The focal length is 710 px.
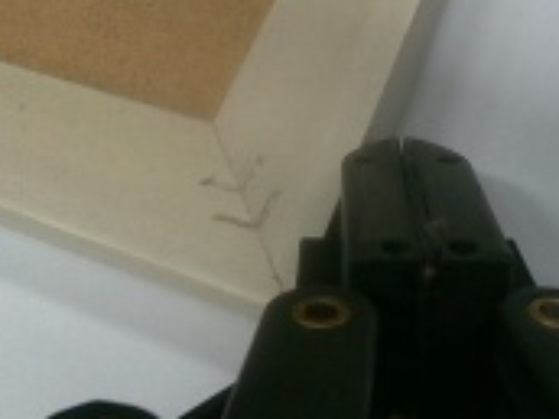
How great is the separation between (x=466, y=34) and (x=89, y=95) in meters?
0.09

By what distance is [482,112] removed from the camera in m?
0.15

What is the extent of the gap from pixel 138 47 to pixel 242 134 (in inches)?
1.76

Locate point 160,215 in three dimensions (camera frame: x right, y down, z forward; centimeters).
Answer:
(-2.1, 0.1, 12.8)

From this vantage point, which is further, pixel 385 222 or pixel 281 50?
pixel 281 50

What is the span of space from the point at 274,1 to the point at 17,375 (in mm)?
98

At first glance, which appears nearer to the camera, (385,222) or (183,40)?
(385,222)

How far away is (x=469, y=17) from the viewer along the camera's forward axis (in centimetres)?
15.6

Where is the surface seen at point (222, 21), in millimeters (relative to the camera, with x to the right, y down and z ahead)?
(-13, -44, 162)

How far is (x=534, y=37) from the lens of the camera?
15.2cm

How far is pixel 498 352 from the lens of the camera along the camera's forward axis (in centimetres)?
7.2

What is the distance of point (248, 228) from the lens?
4.70 inches

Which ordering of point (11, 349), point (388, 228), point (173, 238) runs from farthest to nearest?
point (11, 349) → point (173, 238) → point (388, 228)

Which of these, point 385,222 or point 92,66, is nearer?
point 385,222

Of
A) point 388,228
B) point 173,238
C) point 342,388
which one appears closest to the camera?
point 342,388

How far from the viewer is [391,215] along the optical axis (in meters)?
0.09

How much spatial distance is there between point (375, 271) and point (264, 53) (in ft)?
0.28

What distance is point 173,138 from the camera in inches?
5.63

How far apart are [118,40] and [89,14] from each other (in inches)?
0.48

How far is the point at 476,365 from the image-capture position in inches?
3.12

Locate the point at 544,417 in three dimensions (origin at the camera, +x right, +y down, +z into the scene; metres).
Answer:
(0.023, 0.018, 0.060)

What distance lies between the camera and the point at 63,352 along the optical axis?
148mm
